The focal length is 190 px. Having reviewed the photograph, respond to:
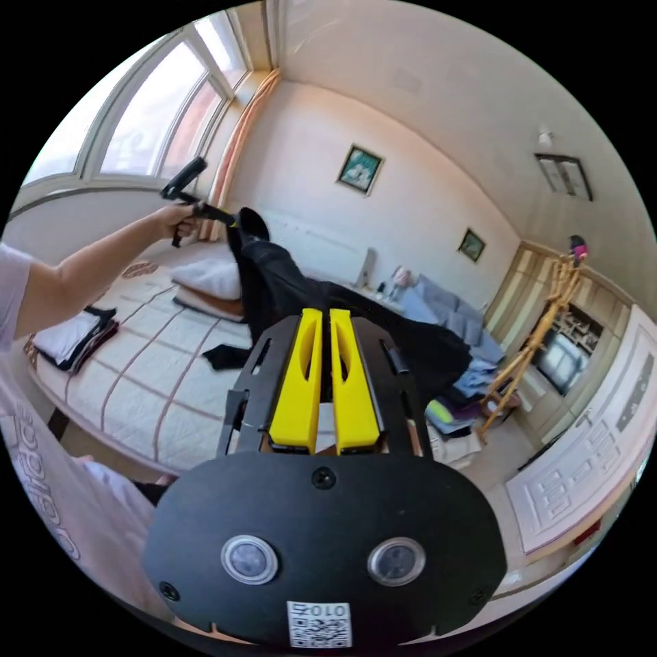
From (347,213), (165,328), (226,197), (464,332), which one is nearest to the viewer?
(165,328)

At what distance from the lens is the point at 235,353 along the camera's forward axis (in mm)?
496

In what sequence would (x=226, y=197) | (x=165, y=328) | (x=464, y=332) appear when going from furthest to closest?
(x=464, y=332) > (x=226, y=197) > (x=165, y=328)

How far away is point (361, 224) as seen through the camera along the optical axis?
1772 mm

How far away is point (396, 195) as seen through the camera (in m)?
1.64

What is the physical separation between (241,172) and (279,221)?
652mm

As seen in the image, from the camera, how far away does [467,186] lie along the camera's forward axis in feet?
5.20

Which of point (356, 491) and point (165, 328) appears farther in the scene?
point (165, 328)

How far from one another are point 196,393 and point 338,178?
2.05 m

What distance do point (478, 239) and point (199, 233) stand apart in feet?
10.56

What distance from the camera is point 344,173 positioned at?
1490mm

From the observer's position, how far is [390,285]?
7.043 ft

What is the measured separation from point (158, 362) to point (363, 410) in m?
0.55

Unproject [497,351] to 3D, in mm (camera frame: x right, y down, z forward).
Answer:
(2376, 222, 2087)

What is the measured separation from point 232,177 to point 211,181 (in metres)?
0.20

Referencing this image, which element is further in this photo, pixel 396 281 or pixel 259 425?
pixel 396 281

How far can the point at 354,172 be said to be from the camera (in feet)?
4.89

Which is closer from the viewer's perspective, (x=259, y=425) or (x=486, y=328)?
(x=259, y=425)

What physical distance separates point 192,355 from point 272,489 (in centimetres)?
54.6

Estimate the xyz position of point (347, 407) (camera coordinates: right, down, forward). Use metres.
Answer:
(0.007, 0.027, 0.068)

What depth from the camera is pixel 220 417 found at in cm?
35.4

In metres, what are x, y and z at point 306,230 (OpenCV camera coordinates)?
(-0.219, -1.030, 1.719)

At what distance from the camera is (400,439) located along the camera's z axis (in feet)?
0.19
